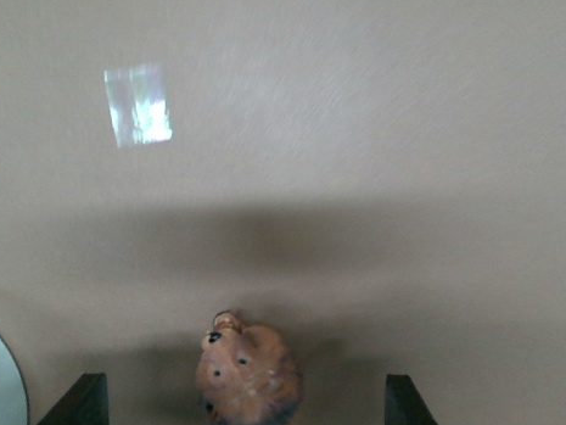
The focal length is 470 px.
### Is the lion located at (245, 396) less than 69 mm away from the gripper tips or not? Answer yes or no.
yes

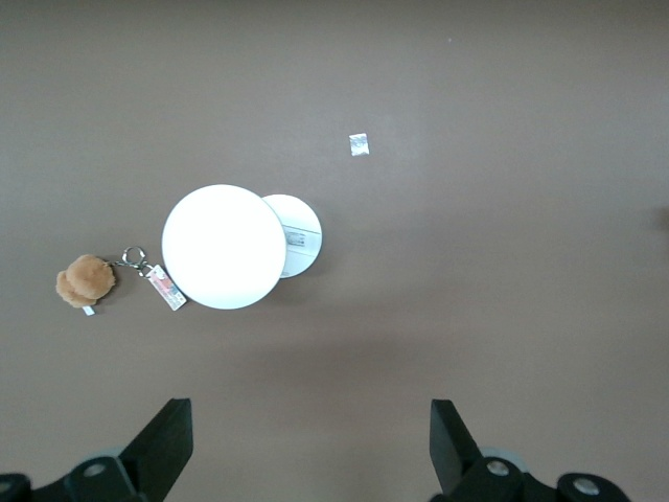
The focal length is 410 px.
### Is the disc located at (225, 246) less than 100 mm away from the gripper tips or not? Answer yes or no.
no

